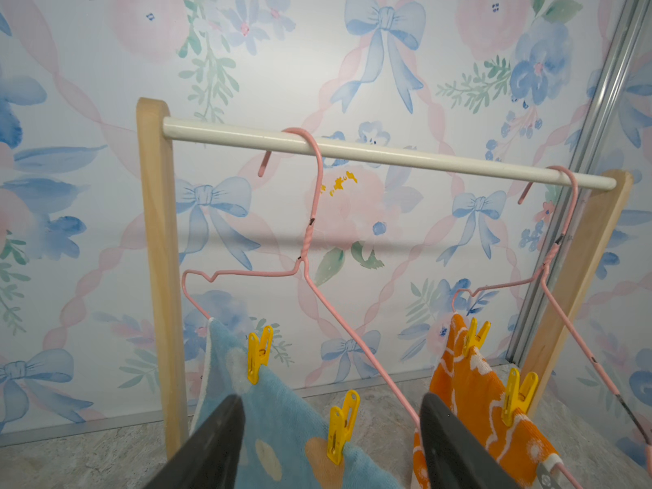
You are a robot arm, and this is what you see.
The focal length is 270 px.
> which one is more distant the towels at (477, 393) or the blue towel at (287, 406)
the towels
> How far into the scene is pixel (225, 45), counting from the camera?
394 millimetres
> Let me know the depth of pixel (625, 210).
551 millimetres
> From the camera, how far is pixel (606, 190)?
272 millimetres
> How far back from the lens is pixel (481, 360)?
338 millimetres
